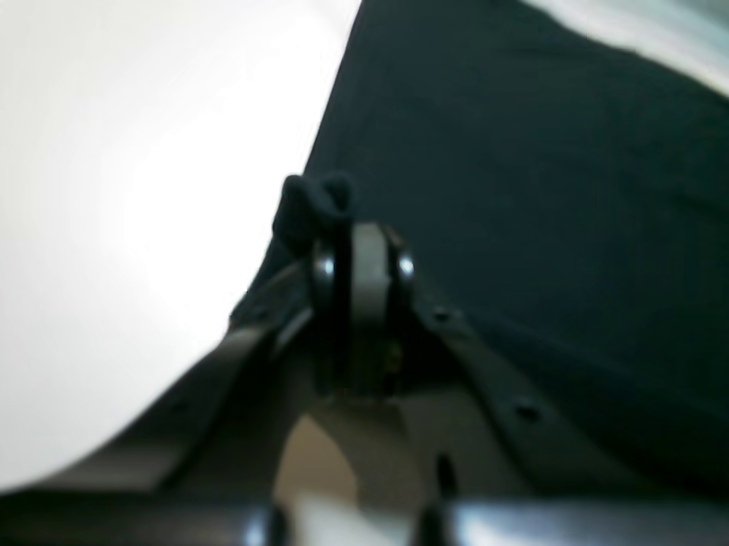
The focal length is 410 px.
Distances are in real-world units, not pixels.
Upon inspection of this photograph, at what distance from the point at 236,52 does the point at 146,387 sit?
231mm

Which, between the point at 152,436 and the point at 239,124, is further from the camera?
the point at 239,124

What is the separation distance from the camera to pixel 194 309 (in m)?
0.202

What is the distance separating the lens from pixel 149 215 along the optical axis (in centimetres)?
22.1

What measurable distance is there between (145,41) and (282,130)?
0.392 ft

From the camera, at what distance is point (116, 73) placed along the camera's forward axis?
0.854 feet

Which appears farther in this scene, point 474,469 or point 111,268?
point 111,268

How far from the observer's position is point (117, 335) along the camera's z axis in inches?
7.49

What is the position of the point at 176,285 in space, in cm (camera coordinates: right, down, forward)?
(-9.5, 0.6, 20.6)

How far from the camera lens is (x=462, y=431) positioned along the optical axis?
0.070 metres

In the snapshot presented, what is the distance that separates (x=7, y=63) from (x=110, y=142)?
0.094 m

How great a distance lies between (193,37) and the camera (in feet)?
0.939

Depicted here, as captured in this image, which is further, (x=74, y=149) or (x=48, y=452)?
(x=74, y=149)

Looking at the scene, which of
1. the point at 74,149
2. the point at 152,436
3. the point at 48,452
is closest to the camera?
the point at 152,436

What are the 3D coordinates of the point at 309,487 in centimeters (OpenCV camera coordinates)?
(-2.4, 9.3, 17.8)

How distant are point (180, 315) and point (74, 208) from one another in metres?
0.087

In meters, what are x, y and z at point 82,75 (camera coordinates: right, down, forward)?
(-0.179, -0.126, 0.256)

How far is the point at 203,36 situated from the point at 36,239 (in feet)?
0.592

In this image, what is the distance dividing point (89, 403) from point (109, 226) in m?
0.092

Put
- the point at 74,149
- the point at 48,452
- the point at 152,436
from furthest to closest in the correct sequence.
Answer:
the point at 74,149 > the point at 48,452 > the point at 152,436

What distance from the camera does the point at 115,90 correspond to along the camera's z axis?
255 mm

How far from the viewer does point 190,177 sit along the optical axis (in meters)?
0.236

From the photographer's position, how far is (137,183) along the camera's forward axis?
22.9cm
